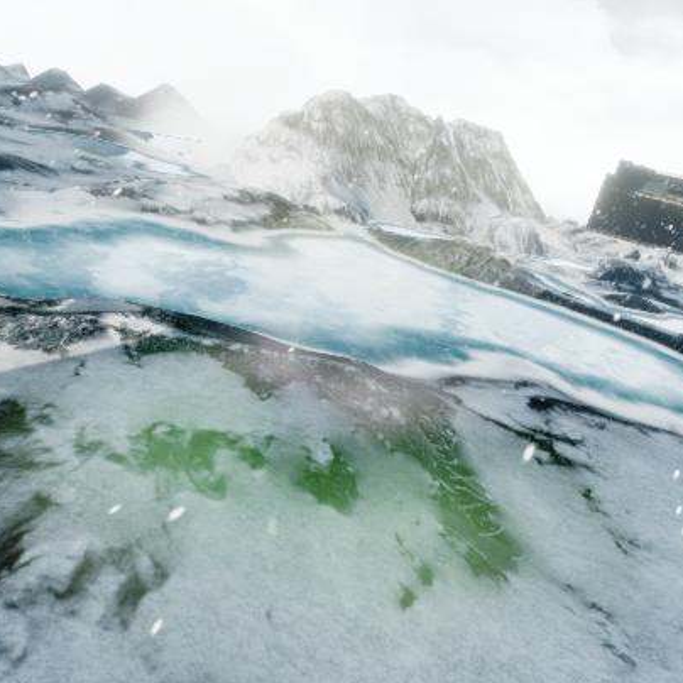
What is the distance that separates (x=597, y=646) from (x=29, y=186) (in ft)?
49.4

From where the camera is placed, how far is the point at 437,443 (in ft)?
18.8

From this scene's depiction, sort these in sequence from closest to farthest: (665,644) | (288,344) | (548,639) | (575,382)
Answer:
1. (548,639)
2. (665,644)
3. (288,344)
4. (575,382)

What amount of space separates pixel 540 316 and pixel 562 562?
35.0ft

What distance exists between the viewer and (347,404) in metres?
5.31

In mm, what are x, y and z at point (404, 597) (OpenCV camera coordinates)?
(424, 1694, 3714)

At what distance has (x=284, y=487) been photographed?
4.22 metres

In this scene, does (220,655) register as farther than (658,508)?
No

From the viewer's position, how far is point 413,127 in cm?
3034

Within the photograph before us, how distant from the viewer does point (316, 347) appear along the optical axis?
8851mm

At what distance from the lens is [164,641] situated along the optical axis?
2952mm

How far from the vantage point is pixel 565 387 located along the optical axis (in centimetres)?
932

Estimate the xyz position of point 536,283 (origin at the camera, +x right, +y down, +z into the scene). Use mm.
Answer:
(5975, -1820, 16429)

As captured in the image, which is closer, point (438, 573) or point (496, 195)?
point (438, 573)

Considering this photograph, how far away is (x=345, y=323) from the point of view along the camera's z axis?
34.8 ft

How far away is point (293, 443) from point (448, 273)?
12485mm

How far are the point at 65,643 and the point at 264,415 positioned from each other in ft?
7.67

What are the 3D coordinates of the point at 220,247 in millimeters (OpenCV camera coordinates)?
(-3013, -2374, 13406)

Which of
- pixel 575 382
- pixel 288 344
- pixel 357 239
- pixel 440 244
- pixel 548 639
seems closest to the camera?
pixel 548 639

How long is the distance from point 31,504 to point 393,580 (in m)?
2.40

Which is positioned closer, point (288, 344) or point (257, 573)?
point (257, 573)

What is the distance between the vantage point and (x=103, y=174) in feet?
58.1

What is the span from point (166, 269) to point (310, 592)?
358 inches
